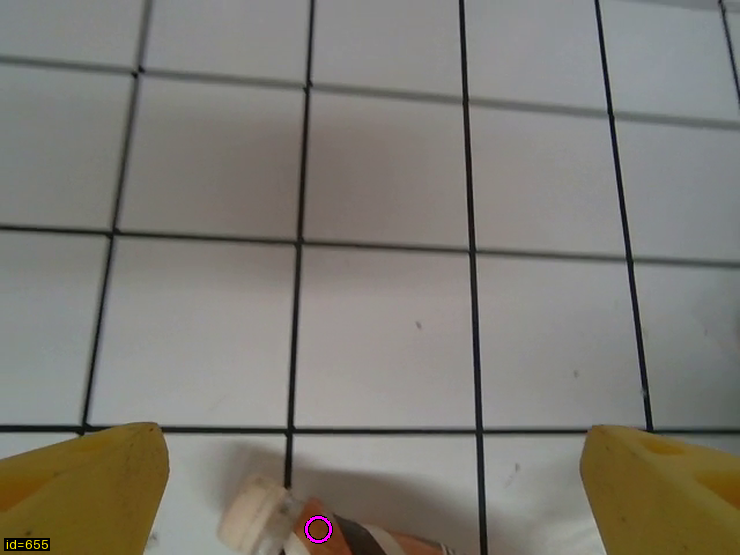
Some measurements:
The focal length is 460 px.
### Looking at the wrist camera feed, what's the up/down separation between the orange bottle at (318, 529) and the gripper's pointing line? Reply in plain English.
Relative to where the jaws point in the wrist view, the orange bottle at (318, 529) is 10.7 cm down.

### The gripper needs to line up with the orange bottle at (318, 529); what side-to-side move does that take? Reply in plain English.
The horizontal offset in the image from the tool tip to the orange bottle at (318, 529) is 2.2 cm to the left.

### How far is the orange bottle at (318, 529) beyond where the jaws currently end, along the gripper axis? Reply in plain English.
Moving straight along its axis, the tool tip reaches the level of the orange bottle at (318, 529) after 5.5 cm.

